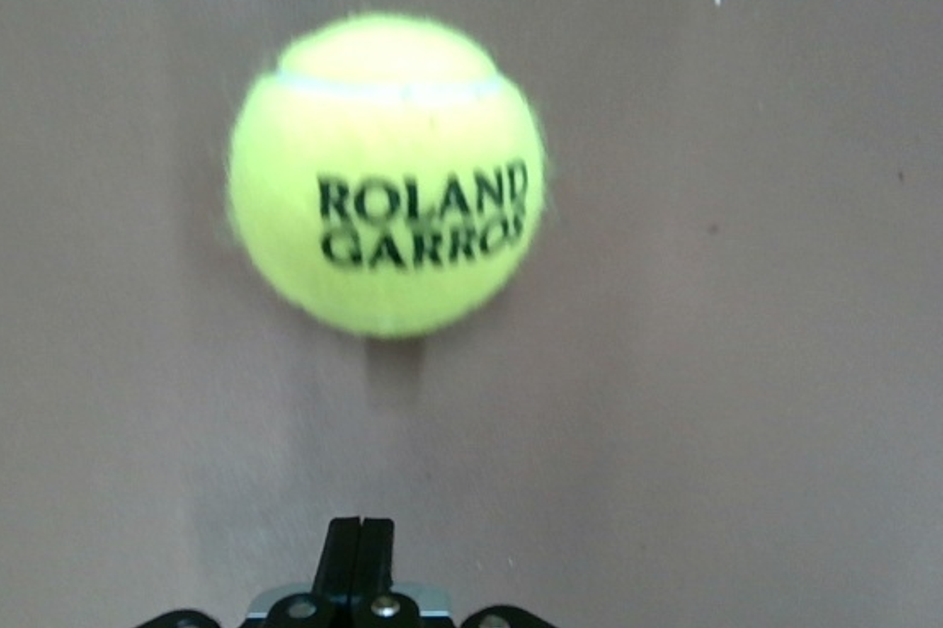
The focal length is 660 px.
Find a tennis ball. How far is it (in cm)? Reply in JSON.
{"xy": [388, 174], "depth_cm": 12.5}
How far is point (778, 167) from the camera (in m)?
0.190
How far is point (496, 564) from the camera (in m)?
0.219
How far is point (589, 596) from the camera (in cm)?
22.7
